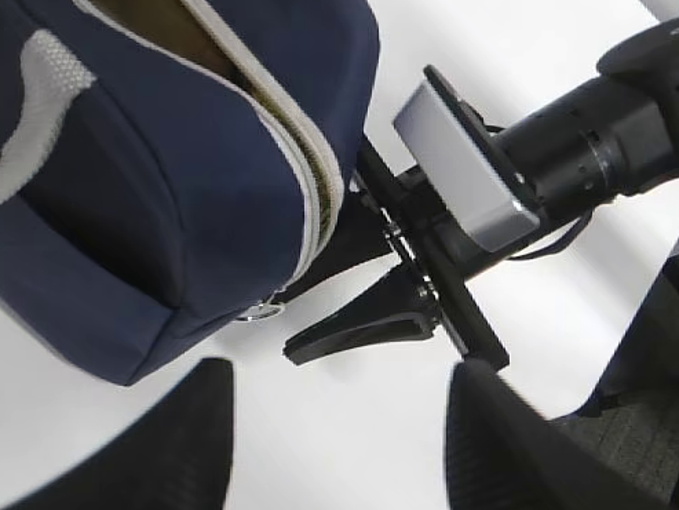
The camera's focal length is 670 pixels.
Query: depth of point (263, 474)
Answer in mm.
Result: 337 mm.
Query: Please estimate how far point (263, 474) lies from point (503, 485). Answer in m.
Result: 0.261 m.
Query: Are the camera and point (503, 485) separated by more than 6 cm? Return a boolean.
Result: True
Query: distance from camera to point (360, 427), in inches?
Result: 14.3 in.
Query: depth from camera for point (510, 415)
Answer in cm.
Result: 10.0 cm.
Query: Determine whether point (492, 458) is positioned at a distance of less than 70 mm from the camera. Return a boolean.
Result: False
